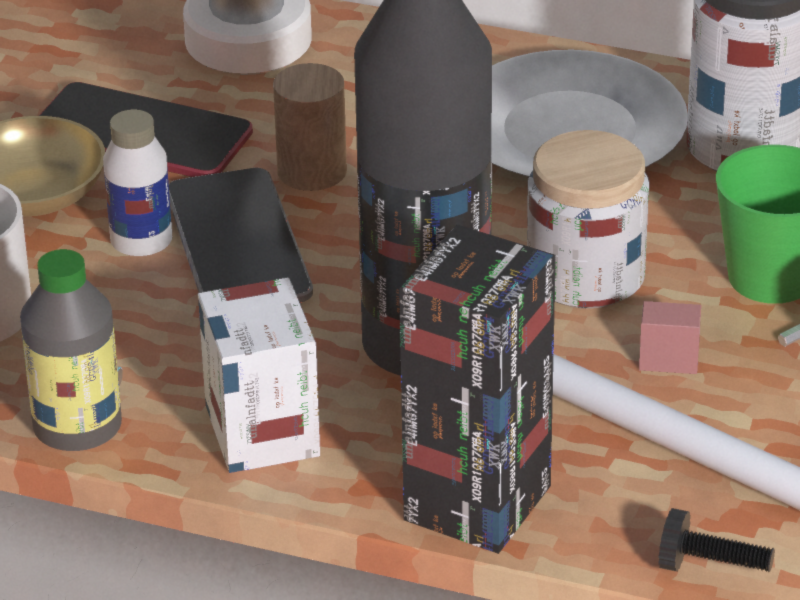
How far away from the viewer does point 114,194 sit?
212.2 centimetres

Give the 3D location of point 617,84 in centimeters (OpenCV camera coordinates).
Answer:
(16.5, -16.4, 229.6)

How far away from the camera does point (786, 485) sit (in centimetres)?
191.1

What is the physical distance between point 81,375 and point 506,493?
288mm

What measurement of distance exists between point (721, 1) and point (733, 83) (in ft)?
0.209

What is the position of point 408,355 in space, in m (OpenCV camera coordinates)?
(0.005, 0.034, 1.835)

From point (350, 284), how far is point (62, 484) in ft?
0.890

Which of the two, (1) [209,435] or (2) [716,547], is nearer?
(2) [716,547]

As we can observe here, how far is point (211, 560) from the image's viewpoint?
2820 mm

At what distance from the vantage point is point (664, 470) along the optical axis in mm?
1955

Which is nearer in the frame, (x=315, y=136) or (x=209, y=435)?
(x=209, y=435)

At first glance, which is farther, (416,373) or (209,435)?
(209,435)

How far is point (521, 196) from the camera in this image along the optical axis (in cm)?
219.9

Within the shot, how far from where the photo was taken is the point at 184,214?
217.3cm

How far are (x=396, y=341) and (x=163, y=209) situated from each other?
22.1 cm

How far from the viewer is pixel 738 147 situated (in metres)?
2.192

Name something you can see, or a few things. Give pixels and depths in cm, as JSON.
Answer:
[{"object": "box", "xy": [259, 374], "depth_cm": 191.6}, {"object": "block", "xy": [670, 337], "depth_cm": 201.6}]

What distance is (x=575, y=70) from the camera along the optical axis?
231.0 centimetres
